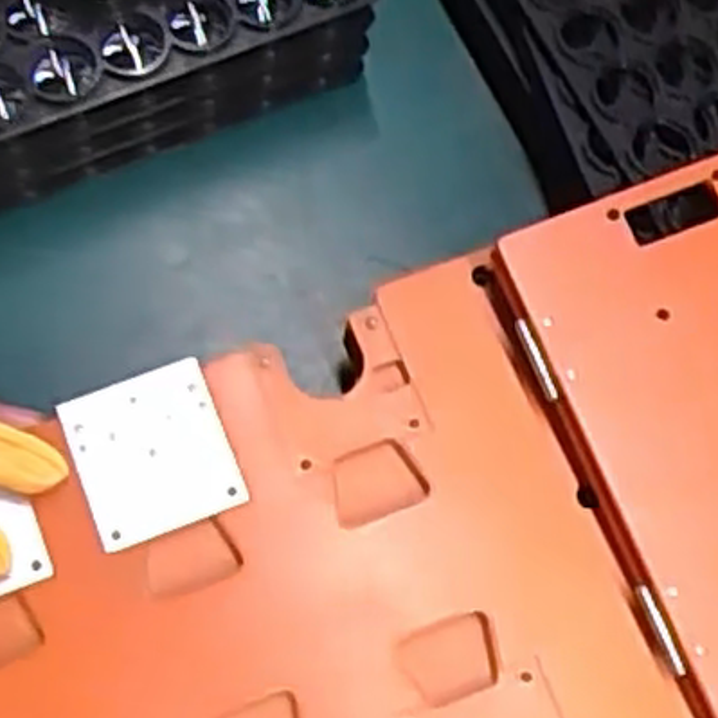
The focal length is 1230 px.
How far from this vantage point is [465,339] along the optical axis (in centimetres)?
39.2

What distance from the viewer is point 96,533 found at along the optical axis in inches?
14.18

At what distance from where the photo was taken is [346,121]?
45.2cm

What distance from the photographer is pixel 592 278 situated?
0.38m

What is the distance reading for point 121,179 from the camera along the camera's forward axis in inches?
16.98

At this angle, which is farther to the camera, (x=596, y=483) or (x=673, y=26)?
(x=673, y=26)

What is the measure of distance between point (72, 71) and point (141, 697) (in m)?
0.19

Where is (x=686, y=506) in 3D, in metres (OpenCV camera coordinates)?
(0.094, 0.042, 0.365)

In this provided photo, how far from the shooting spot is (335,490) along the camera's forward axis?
37.4 cm

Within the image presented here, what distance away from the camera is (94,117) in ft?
1.28

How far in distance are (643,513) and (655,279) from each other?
0.07 metres

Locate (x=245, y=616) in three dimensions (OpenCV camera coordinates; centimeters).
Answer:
(-3.3, 7.4, 36.0)

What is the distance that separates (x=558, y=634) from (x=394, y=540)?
0.178ft

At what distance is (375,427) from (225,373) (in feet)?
0.16

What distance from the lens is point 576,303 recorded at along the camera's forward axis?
0.38m

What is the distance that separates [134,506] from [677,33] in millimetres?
242

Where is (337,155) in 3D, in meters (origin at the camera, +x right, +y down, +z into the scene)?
(-0.008, -0.075, 0.450)

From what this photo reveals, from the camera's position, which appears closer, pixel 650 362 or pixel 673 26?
pixel 650 362

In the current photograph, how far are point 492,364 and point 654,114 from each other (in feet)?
0.35

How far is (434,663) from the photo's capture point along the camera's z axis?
360mm

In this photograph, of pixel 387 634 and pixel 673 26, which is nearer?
pixel 387 634
